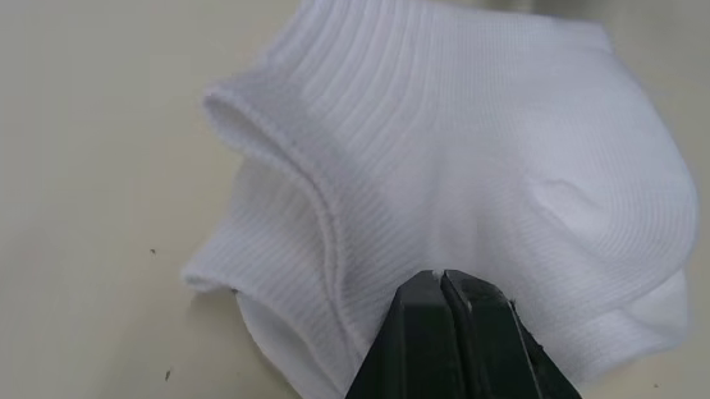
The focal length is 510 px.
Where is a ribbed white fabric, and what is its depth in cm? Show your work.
Location: (413, 133)
Edges: (235, 188), (692, 245)
Apparent span = sqrt((692 - 235)^2 + (245 - 188)^2) = 461 px
Actual span: about 9.0 cm
Depth = focal length * actual span / apparent span = 510 * 9.0 / 461 = 10.0 cm
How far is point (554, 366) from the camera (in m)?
0.068
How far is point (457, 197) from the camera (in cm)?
10.1
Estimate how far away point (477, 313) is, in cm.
7.2
